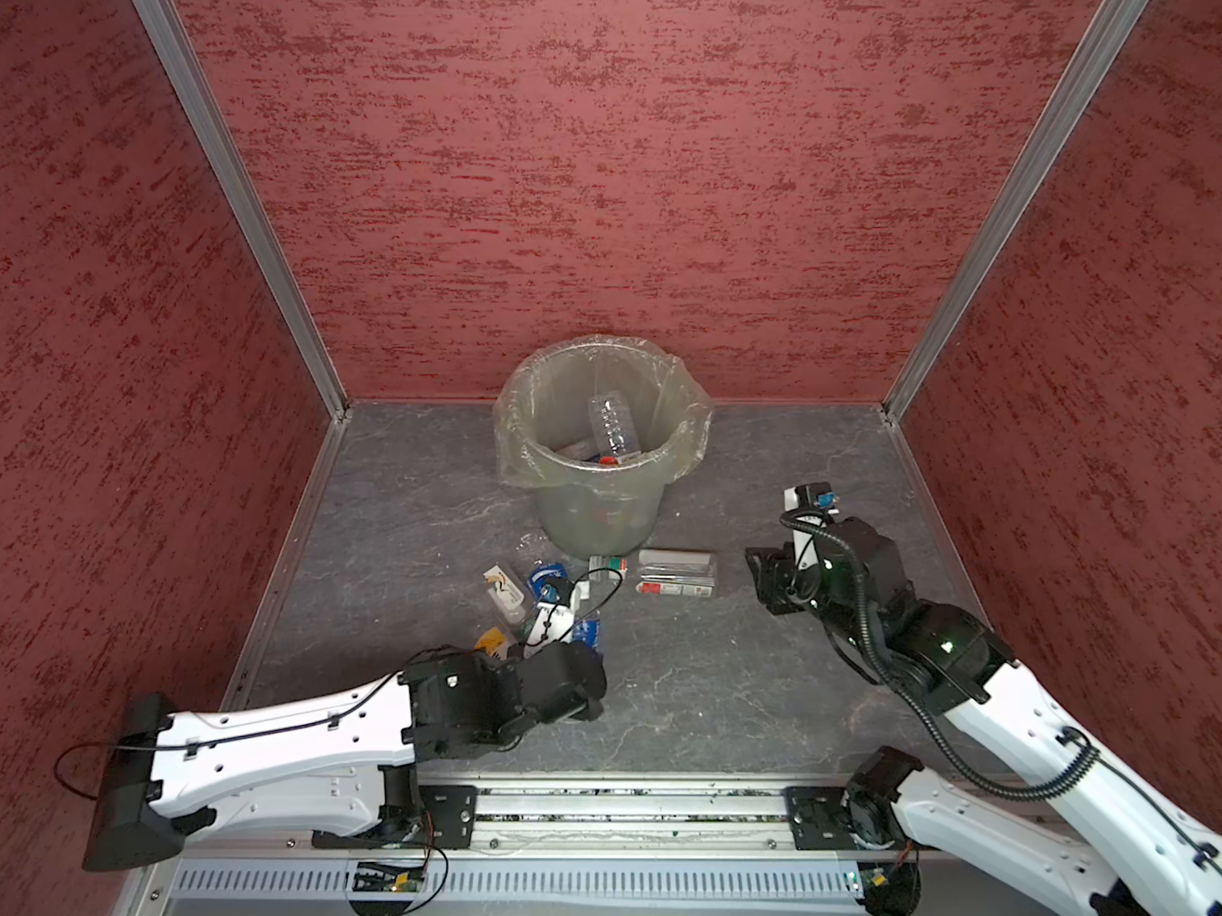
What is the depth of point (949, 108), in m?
0.821
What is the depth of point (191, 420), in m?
0.821
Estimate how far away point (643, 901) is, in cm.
71.2
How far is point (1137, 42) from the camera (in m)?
0.721
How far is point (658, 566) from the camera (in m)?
0.989
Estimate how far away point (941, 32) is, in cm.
74.9
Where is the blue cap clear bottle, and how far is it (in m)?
(611, 414), 0.999 m
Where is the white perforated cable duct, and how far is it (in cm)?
(457, 888), 71.6 cm
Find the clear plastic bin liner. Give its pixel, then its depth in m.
(635, 421), 0.982 m
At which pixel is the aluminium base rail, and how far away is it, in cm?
(532, 823), 76.5 cm
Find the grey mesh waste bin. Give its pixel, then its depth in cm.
(635, 421), 98.2 cm
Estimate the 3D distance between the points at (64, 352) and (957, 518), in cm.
133.5
